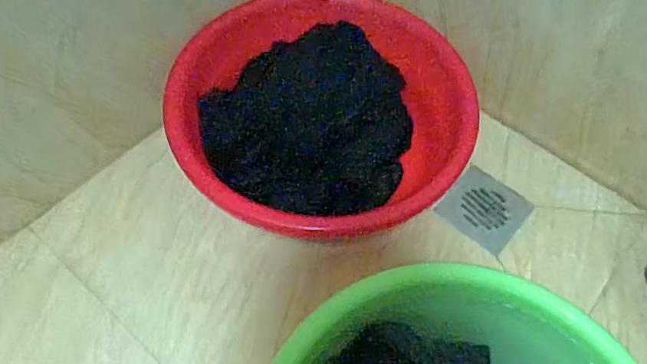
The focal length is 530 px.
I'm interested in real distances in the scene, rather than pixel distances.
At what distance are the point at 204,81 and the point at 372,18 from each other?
0.760 feet

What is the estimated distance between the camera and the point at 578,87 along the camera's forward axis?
66.4 cm

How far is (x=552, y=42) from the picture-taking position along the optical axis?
25.67 inches

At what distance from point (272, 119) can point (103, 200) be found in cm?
24.2

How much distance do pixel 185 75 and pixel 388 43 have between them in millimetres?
262

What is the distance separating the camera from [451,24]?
2.387 ft

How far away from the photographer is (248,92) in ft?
2.183

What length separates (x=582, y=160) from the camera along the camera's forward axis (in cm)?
72.4

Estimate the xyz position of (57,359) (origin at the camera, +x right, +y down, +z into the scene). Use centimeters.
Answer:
(-28.4, 19.0, 56.5)

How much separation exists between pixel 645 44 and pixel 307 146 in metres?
0.397

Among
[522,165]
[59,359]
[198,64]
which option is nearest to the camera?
[59,359]

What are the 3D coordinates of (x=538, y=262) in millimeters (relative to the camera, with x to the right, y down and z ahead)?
(269, 100, 661)

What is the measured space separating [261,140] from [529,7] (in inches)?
14.38

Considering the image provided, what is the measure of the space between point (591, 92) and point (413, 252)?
29.6 cm

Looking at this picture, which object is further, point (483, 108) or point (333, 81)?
point (483, 108)

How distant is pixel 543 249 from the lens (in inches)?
26.49

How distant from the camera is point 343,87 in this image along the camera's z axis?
69.3 centimetres

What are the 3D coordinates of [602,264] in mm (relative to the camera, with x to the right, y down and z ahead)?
(351, 104, 665)

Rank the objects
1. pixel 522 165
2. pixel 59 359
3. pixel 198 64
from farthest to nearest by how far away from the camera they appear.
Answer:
pixel 522 165
pixel 198 64
pixel 59 359

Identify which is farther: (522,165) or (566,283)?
(522,165)

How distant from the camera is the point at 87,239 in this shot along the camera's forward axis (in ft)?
2.129

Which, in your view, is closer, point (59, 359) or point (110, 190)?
point (59, 359)

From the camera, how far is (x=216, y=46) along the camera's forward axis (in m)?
0.652
